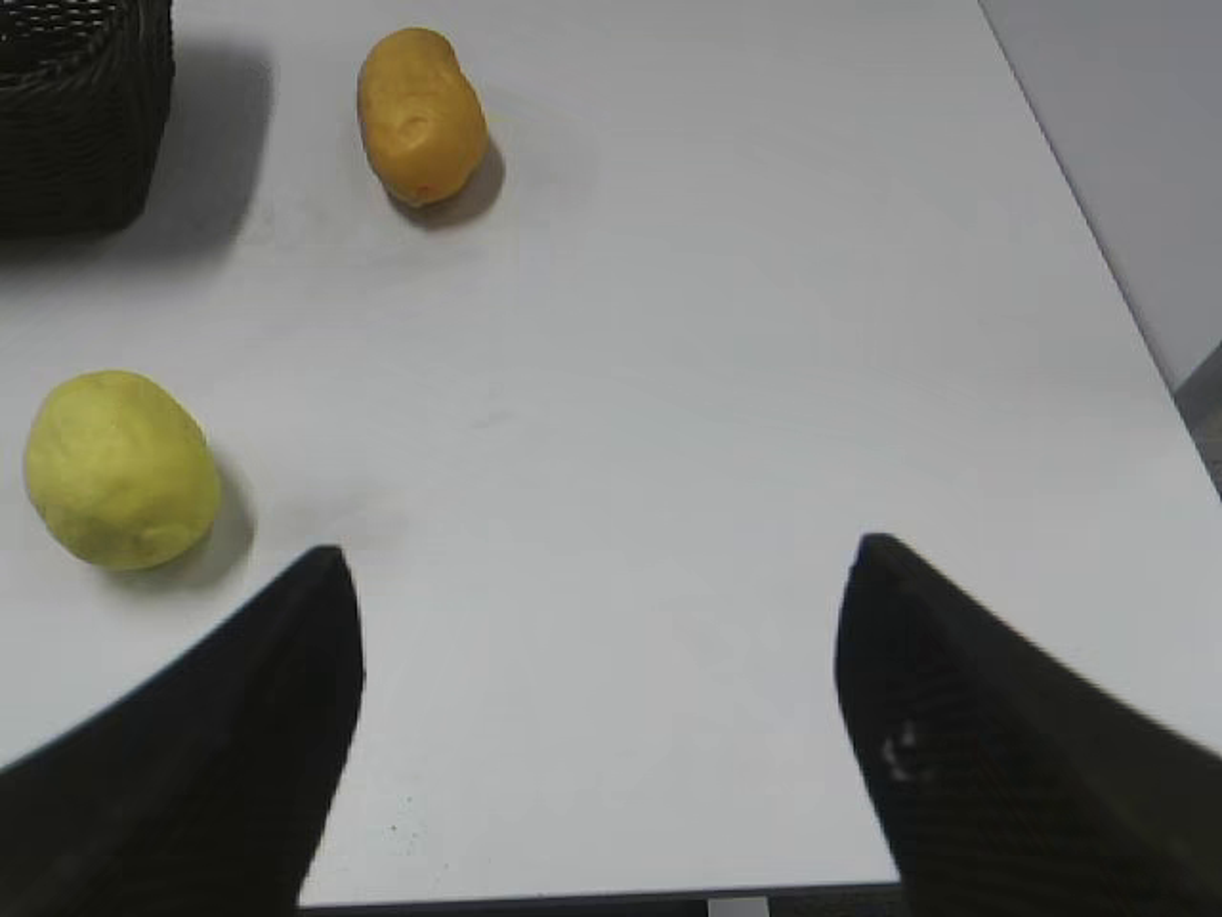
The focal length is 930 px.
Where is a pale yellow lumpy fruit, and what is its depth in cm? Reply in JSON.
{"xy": [121, 472], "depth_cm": 31.9}
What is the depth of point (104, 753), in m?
0.07
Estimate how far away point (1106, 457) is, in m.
0.40
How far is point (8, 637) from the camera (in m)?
0.34
